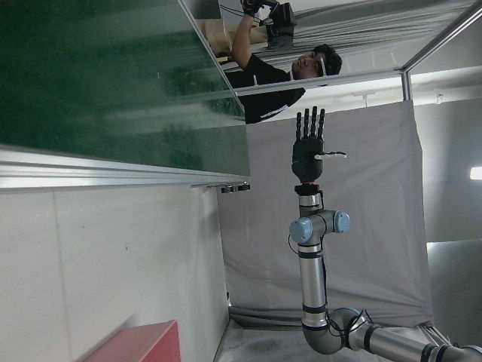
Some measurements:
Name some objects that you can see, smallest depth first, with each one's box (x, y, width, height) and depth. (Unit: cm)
red box: [85, 321, 96, 41], 63.9 cm
gray curtain: [218, 102, 215, 225], 159.4 cm

